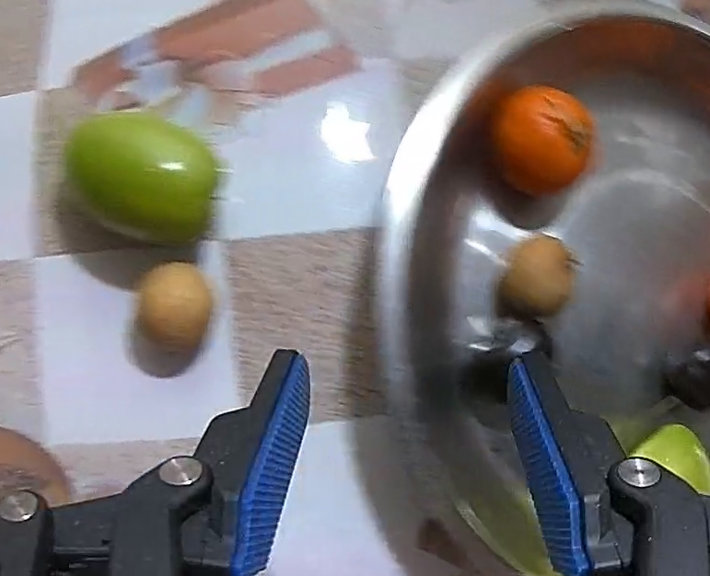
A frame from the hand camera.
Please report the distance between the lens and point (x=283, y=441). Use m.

Depth: 0.100 metres.

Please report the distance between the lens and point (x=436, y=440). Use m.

Depth: 0.157 metres.

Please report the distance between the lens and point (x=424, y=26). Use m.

Depth: 0.198 metres.

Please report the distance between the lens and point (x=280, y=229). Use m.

Depth: 0.183 metres.

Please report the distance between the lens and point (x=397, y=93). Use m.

Depth: 0.194 metres.

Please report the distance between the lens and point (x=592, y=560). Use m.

Depth: 0.065 metres.

